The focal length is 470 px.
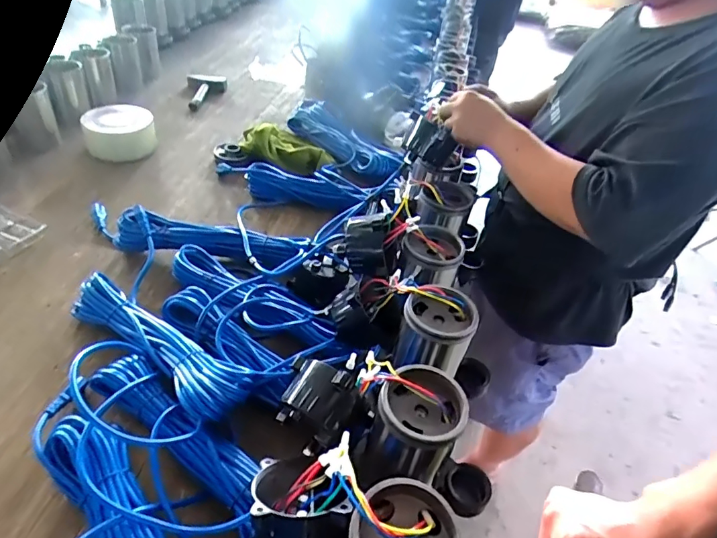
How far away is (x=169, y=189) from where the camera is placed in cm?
101.9

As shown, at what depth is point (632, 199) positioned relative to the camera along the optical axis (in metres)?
0.65

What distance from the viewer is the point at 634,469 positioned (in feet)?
5.52

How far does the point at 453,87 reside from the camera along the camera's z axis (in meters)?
1.24

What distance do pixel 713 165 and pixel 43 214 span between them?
1.13m

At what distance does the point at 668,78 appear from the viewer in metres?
0.62

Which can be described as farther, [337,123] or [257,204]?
[337,123]

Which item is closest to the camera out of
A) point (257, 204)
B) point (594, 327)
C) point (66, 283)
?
point (66, 283)

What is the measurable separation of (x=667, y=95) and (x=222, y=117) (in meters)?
1.13

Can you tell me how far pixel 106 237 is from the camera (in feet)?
2.89

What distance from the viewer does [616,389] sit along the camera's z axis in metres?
1.89

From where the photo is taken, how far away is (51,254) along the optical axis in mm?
861

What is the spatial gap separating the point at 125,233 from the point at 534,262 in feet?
2.42

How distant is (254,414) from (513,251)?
56.5cm

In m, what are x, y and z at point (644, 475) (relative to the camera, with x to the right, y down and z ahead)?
(1.019, 0.736, 1.676)

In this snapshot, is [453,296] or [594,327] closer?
[453,296]

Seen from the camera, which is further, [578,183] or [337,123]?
[337,123]

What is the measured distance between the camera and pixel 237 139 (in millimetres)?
1235

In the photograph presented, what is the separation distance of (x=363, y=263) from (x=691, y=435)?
179.6 cm

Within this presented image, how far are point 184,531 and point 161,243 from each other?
0.48m

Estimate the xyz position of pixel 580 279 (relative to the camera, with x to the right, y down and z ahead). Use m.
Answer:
(0.386, 0.018, 0.818)

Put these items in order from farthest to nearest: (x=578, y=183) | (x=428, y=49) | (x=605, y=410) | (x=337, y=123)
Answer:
(x=428, y=49) → (x=605, y=410) → (x=337, y=123) → (x=578, y=183)

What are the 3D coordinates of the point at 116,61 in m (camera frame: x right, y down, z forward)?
(-0.692, -0.593, 1.344)
